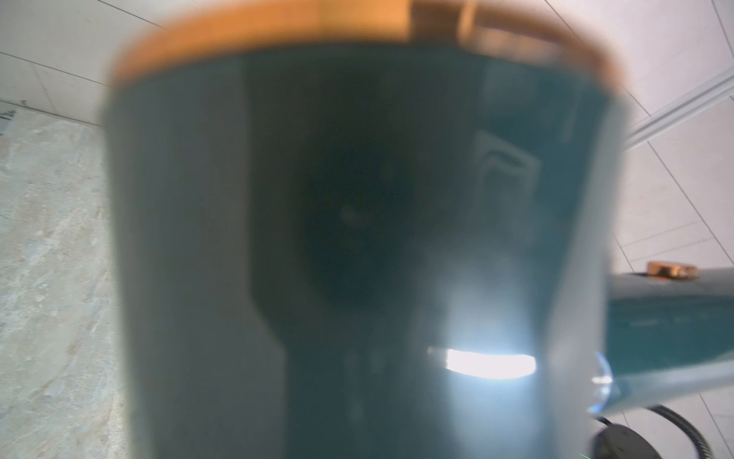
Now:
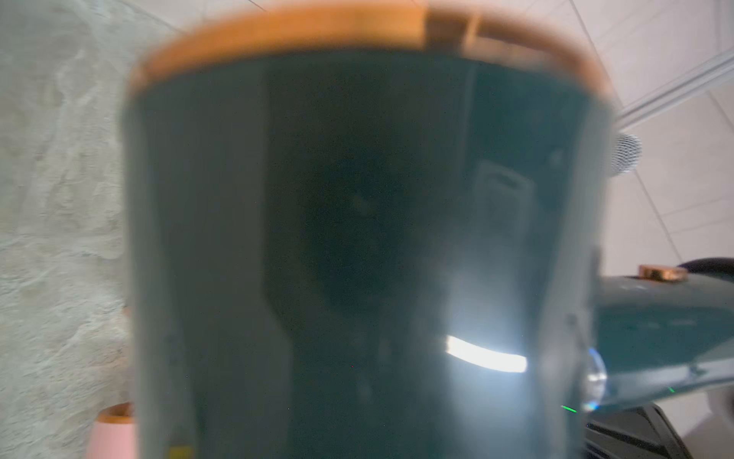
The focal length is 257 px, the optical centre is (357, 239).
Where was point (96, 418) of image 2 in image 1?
hidden
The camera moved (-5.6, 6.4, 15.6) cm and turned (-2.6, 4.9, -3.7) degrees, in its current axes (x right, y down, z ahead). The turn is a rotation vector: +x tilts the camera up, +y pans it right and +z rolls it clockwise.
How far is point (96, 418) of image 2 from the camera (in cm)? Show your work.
Match in image 1: hidden, so can't triangulate
Depth ≈ 19.3 cm
